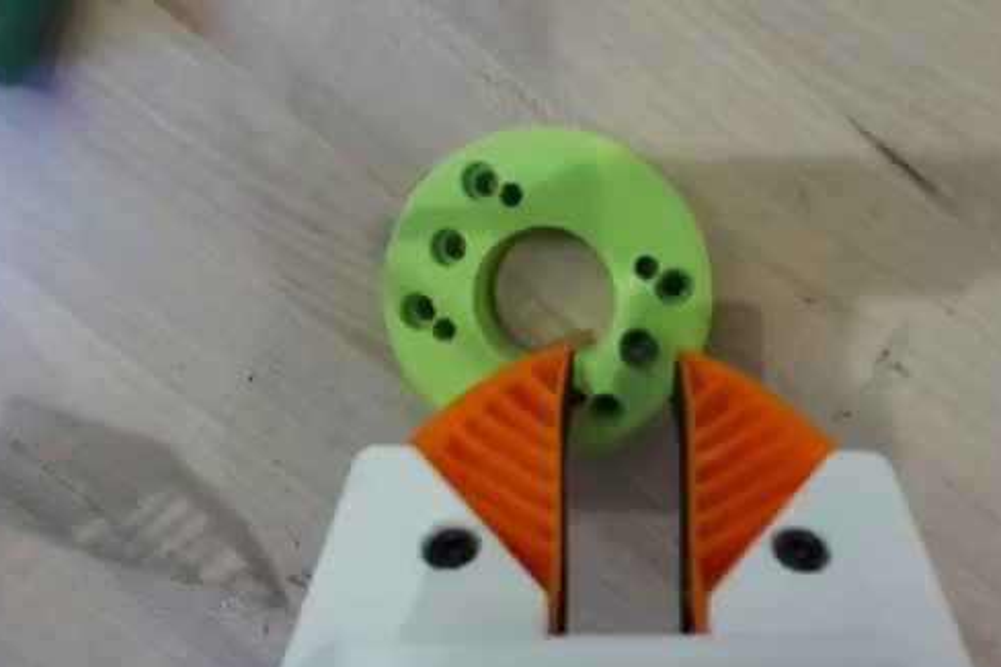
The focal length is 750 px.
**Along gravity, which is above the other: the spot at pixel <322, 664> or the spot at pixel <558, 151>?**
the spot at pixel <322, 664>

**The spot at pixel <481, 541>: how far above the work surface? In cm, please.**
11.0 cm

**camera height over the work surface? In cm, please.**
21.7 cm

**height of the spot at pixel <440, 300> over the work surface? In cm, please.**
2.2 cm

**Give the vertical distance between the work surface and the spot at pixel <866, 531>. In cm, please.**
10.7 cm

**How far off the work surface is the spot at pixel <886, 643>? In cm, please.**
12.9 cm

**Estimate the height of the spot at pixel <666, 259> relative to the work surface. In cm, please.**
3.6 cm

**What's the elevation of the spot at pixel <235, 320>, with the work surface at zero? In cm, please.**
0.0 cm

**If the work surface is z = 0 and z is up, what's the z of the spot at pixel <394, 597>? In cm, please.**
12.2 cm

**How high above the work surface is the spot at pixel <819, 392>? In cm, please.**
0.0 cm

